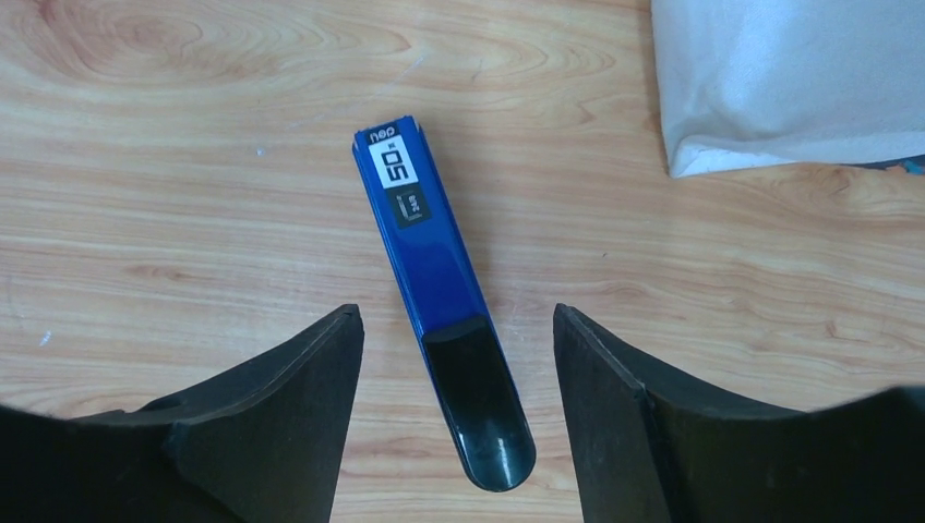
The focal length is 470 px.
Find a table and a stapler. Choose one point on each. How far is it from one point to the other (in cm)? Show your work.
Table: pixel (164, 163), depth ≈ 20.1 cm
Stapler: pixel (434, 262), depth ≈ 17.1 cm
Offset in the image plane ≈ 12.6 cm
Depth offset = 20.1 - 17.1 = 3.0 cm
Distance = sqrt(offset in the image plane^2 + depth offset^2) = sqrt(12.6^2 + 3.0^2) = 13.0 cm
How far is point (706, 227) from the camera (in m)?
0.228
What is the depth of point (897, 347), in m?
0.246
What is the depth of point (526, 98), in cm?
21.4
